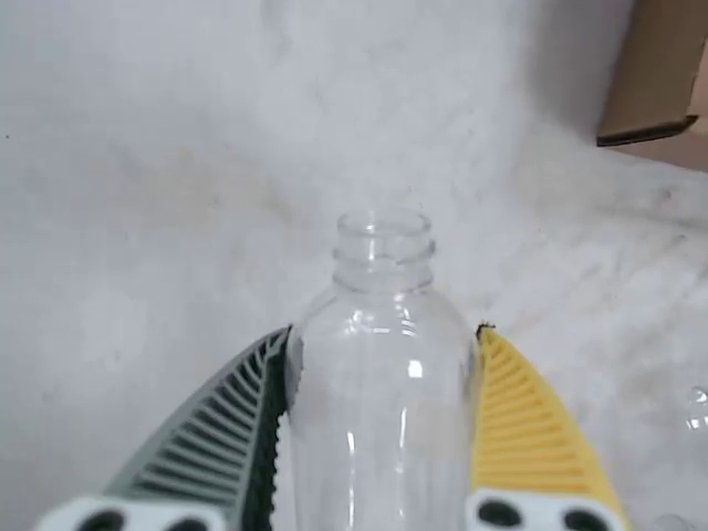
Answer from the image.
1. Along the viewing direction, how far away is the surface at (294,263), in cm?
Somewhere near 19 cm.
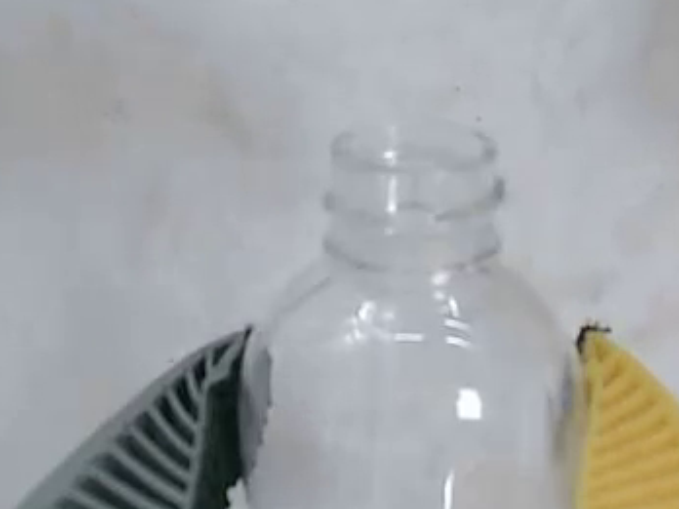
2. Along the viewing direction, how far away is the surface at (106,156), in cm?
Somewhere near 19 cm.
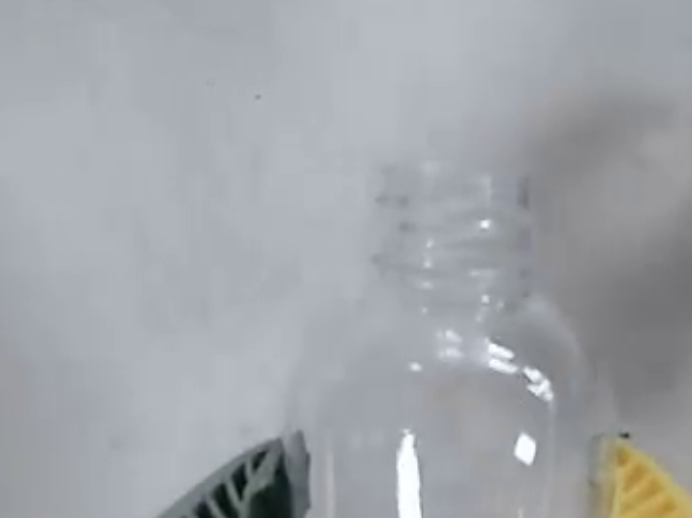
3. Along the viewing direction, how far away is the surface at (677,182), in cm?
Somewhere near 23 cm.
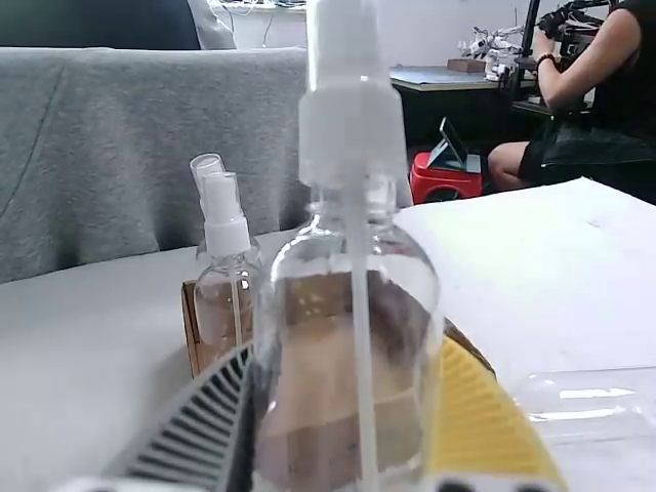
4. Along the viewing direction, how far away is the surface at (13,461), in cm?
Somewhere near 27 cm.
